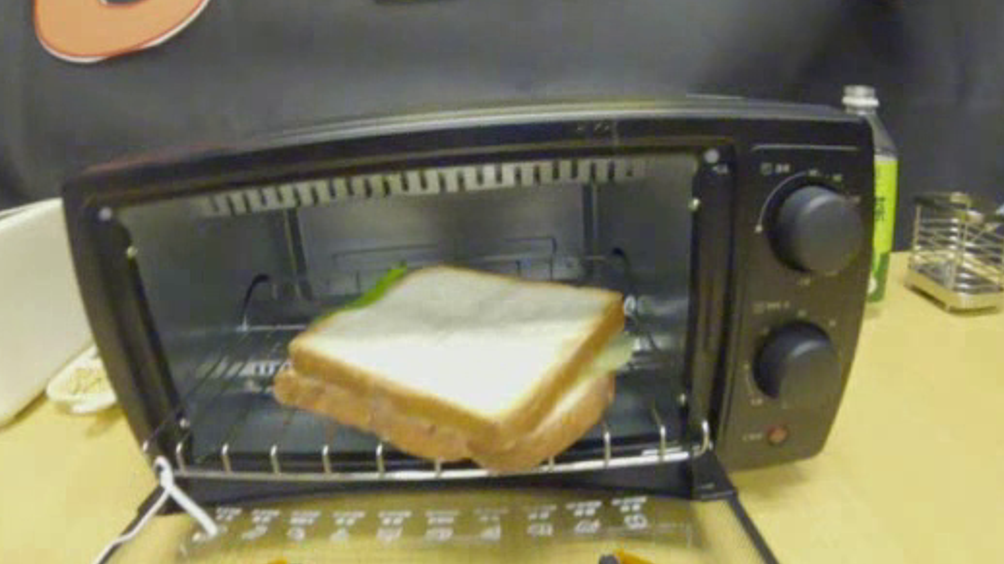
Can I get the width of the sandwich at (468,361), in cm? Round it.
about 13 cm
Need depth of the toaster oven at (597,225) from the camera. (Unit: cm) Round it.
about 43 cm
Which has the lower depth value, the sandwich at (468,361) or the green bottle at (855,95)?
the sandwich
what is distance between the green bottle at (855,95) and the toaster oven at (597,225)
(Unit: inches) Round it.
about 10 in
